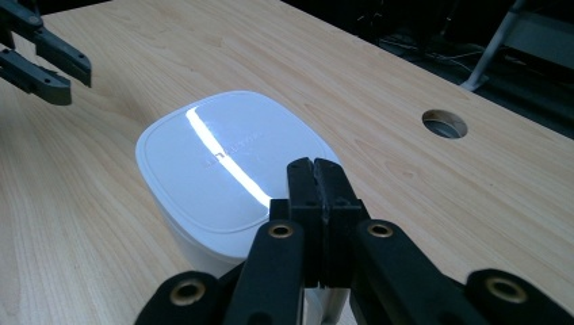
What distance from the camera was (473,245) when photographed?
0.761ft

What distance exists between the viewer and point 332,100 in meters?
0.348

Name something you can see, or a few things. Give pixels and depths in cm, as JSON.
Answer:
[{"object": "white lid", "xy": [217, 163], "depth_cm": 13.0}]

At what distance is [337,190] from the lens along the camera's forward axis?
8.6cm

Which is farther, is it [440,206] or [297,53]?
[297,53]

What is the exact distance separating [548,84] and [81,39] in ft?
6.803

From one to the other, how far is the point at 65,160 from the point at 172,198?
0.229 m

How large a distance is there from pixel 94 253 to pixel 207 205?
0.162m

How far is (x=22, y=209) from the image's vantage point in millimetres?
236

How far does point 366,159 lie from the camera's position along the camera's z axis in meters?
0.288

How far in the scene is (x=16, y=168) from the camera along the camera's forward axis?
10.36 inches

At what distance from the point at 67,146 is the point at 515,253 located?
40.4 cm

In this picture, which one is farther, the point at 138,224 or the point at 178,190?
the point at 138,224

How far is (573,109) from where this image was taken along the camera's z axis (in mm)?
1438

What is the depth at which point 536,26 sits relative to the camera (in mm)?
1293

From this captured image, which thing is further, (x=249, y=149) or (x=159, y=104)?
(x=159, y=104)

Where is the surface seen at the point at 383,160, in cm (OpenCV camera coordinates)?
(9.5, -0.2, 28.8)

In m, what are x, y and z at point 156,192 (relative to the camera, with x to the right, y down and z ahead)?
(-0.049, 0.012, 0.111)
